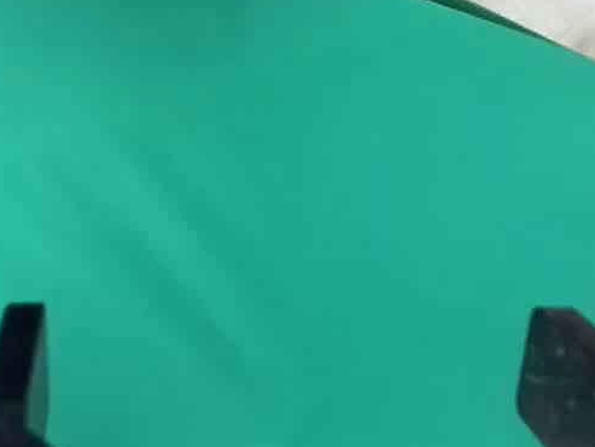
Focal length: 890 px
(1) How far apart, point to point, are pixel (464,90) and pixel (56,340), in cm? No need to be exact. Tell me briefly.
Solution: I'd say 36cm.
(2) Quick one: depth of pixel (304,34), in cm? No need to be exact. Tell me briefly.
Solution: Depth: 65cm.
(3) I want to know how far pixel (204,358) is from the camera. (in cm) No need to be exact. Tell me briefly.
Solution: It's 68cm away.
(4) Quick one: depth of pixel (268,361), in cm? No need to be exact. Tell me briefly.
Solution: The camera is 70cm from pixel (268,361).
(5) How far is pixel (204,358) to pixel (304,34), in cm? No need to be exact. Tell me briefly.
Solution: Looks like 25cm.
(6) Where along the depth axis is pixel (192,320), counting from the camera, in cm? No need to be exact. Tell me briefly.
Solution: Its depth is about 67cm.
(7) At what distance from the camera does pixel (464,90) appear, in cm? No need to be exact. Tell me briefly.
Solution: It's about 71cm away.
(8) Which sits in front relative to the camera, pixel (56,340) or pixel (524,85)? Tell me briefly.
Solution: Pixel (56,340) sits closer.
